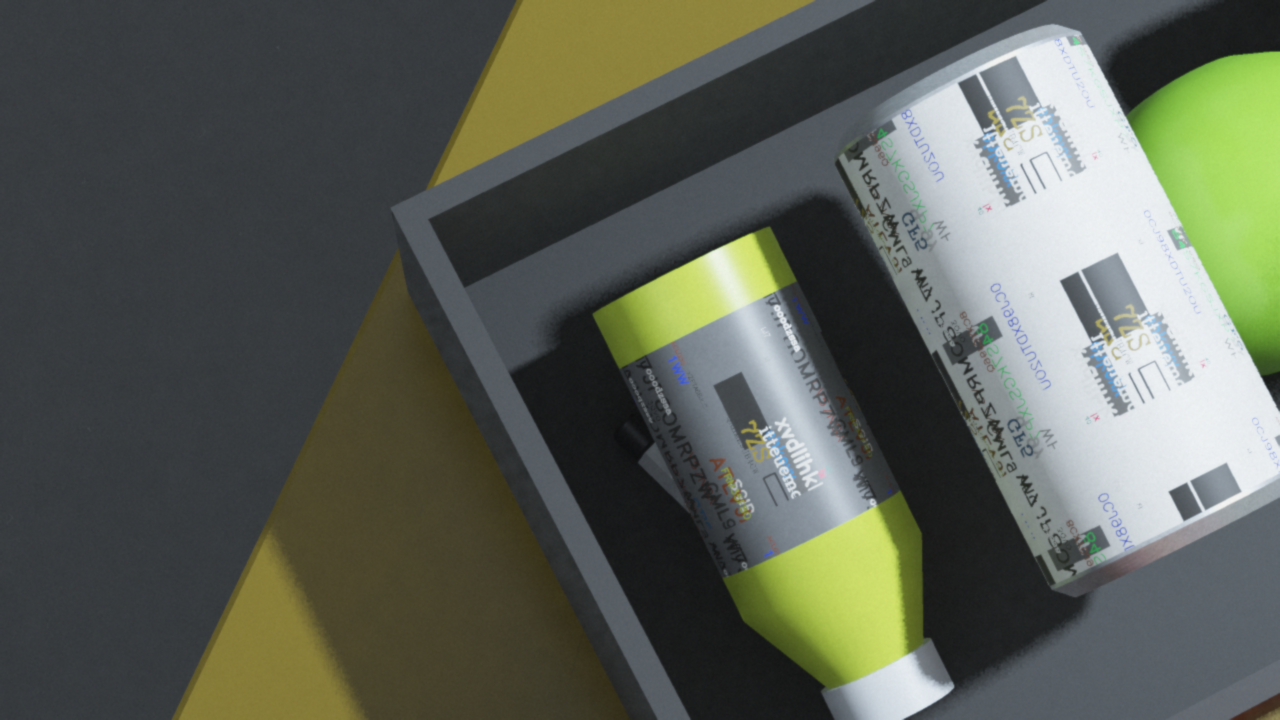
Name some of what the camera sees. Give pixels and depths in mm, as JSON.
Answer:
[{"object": "can", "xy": [1064, 307], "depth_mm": 757}]

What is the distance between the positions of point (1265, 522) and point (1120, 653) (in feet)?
0.169

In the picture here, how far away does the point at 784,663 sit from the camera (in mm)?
849

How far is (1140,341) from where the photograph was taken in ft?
2.480

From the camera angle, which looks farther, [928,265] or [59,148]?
[59,148]

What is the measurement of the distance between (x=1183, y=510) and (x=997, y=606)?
111 millimetres

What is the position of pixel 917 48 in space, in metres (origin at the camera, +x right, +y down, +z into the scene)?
(0.073, -0.082, 0.875)

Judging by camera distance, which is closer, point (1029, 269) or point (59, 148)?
point (1029, 269)

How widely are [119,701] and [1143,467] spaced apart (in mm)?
880

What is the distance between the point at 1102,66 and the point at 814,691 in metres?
0.186

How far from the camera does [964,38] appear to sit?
0.889 m

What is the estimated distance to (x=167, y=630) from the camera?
1.555 m

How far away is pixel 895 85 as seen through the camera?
2.913 feet

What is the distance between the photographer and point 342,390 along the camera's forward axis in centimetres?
86.8

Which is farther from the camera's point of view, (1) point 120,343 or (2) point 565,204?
(1) point 120,343

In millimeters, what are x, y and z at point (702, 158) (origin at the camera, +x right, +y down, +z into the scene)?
(16, -53, 871)

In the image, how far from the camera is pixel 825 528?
79.7 cm

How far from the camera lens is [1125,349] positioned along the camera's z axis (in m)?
0.755
